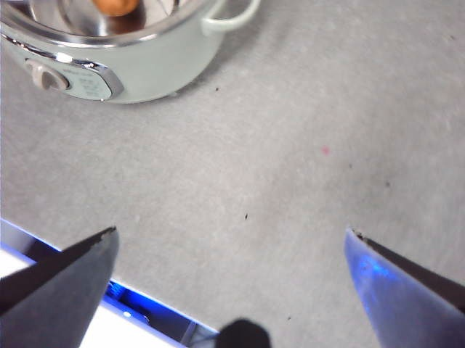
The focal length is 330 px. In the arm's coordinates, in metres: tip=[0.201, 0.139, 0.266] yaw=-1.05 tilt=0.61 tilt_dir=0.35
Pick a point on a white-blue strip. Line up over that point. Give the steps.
White-blue strip: at (120, 330)
Spot straight below the gripper: (210, 244)
Error right in the image ~ -0.028 m
Error up in the image ~ -0.019 m
Image right, in the arm's axes = (cos(yaw), sin(yaw)) = (cos(-1.05), sin(-1.05)) = (0.498, -0.867)
Image up, in the arm's axes = (-sin(yaw), cos(yaw)) = (0.867, 0.498)
Move = error right * image right + error up * image up = -0.028 * (0.498, -0.867) + (-0.019) * (0.867, 0.498) = (-0.030, 0.015) m
New position = tip + move = (0.201, 0.139) + (-0.030, 0.015) = (0.171, 0.154) m
Distance to move = sqrt((-0.030)**2 + 0.015**2) = 0.034 m
Lined up already (within 0.02 m)? 0.034 >= 0.02, so no
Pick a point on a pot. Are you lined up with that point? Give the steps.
Pot: at (124, 61)
Spot straight below the gripper: (210, 244)
Error right in the image ~ -0.086 m
Error up in the image ~ 0.158 m
Image right, in the arm's axes = (cos(yaw), sin(yaw)) = (cos(-1.05), sin(-1.05)) = (0.498, -0.867)
Image up, in the arm's axes = (-sin(yaw), cos(yaw)) = (0.867, 0.498)
Move = error right * image right + error up * image up = -0.086 * (0.498, -0.867) + 0.158 * (0.867, 0.498) = (0.094, 0.153) m
New position = tip + move = (0.201, 0.139) + (0.094, 0.153) = (0.295, 0.292) m
Distance to move = sqrt(0.094**2 + 0.153**2) = 0.180 m
Lined up (within 0.02 m)? 0.180 >= 0.02, so no
